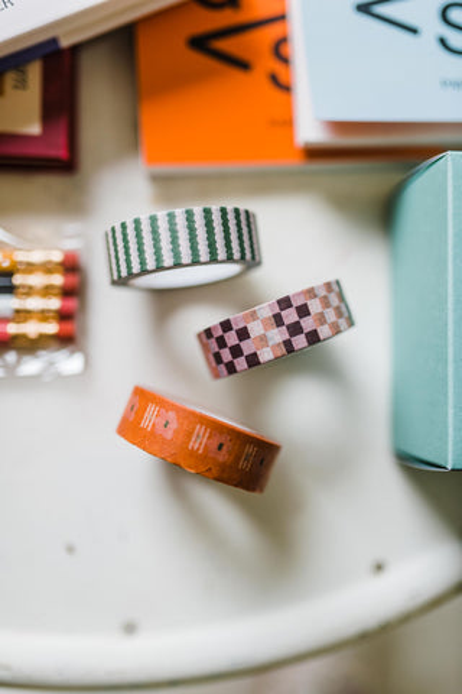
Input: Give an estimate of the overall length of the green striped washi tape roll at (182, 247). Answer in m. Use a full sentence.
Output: The true length of the green striped washi tape roll at (182, 247), not its pixel size, is 0.051m.
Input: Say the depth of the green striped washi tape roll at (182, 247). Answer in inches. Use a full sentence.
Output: The green striped washi tape roll at (182, 247) lies at roughly 10.0in from the camera.
